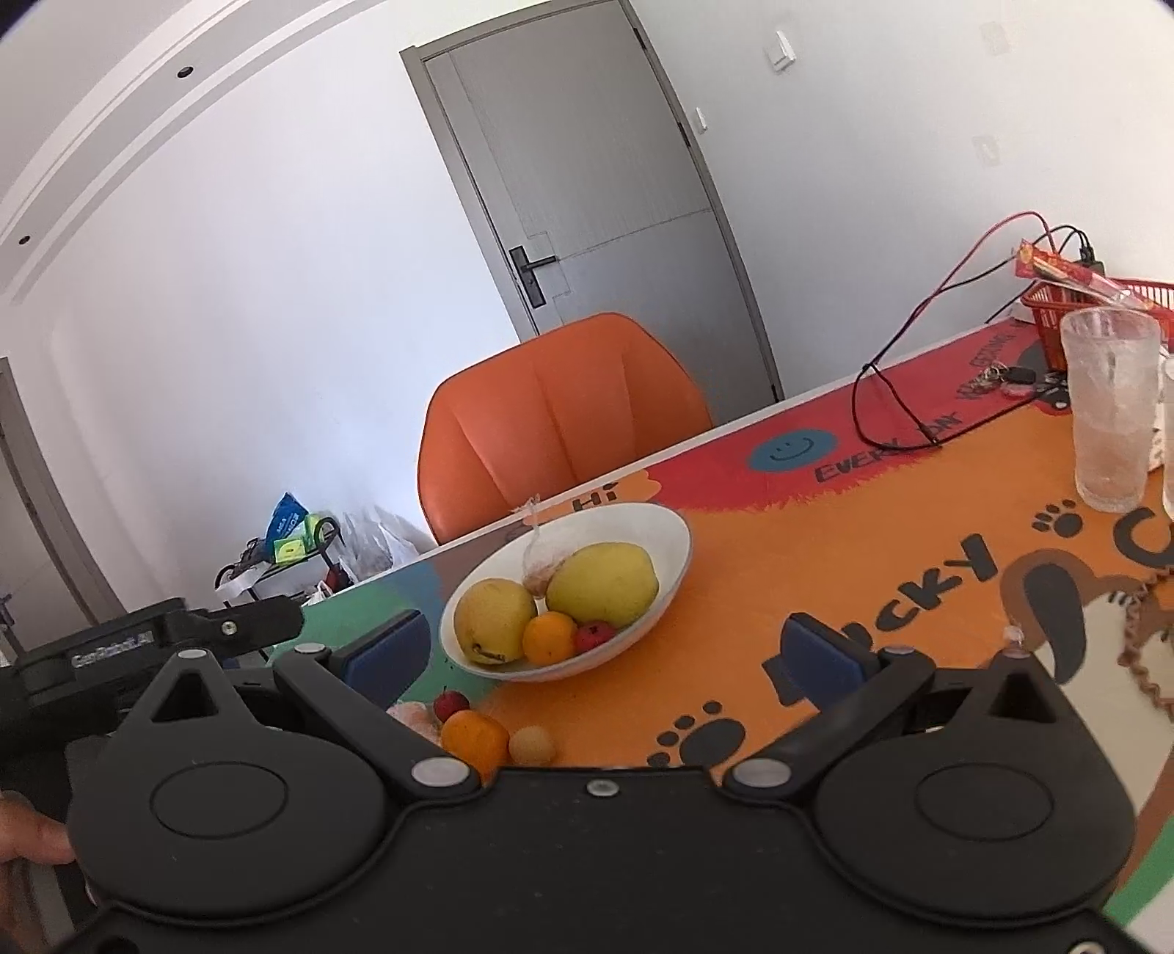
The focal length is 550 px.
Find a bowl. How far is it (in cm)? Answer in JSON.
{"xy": [658, 528], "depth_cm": 43.2}
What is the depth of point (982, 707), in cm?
6.2
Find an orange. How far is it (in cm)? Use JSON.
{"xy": [548, 637], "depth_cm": 34.4}
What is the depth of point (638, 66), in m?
1.62
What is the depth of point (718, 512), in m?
0.48
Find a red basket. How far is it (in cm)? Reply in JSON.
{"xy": [1049, 303], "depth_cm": 41.6}
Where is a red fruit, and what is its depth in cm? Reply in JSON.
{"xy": [593, 634], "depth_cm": 34.0}
